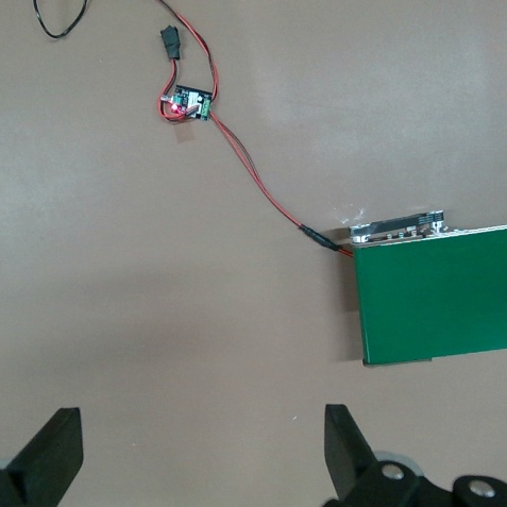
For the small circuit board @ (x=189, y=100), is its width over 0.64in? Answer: yes
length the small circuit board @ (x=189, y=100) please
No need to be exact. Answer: 2in
